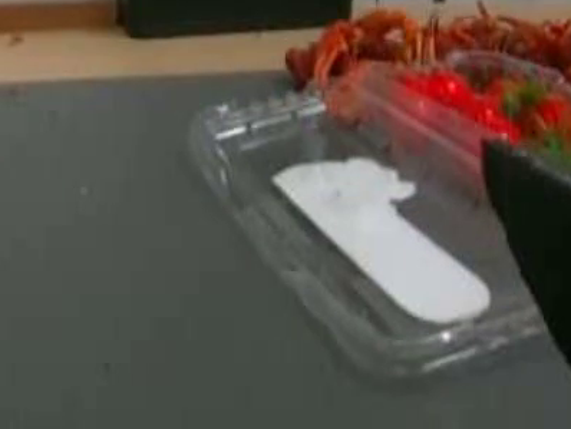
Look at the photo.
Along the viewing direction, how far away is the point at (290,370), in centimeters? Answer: 24.2 centimeters.
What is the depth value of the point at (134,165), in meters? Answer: 0.379 meters.
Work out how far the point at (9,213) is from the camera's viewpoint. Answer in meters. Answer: 0.323 meters.
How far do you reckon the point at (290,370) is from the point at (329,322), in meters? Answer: 0.027 meters.
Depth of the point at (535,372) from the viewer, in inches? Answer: 10.0 inches.
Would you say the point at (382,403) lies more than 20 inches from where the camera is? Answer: No.
